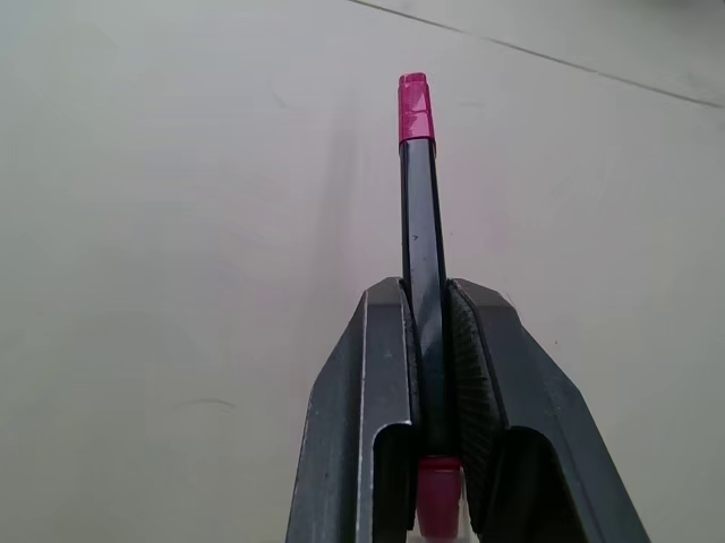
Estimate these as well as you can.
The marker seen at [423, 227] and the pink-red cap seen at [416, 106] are 1.5in apart.
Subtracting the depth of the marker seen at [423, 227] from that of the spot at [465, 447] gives -1.0in.
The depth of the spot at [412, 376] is 2.6in.
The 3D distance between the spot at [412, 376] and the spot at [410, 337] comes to 0.4in.
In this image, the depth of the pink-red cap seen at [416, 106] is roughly 4.6in.
